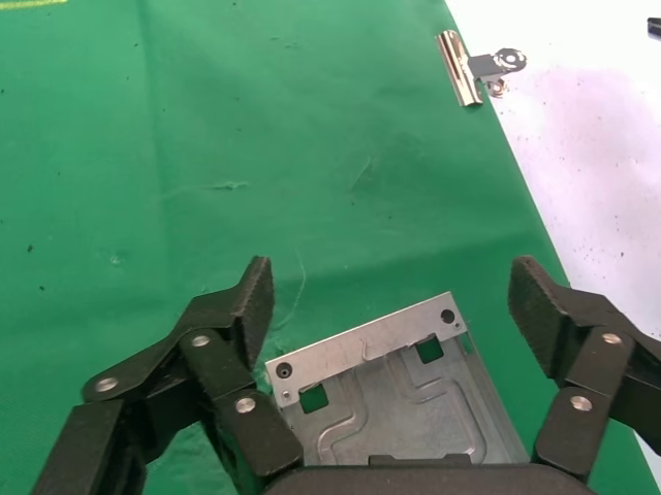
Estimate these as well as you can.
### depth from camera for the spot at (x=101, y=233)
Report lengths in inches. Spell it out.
Twelve inches

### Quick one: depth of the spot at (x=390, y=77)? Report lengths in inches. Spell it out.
Fourteen inches

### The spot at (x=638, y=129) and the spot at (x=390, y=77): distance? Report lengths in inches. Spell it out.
Eight inches

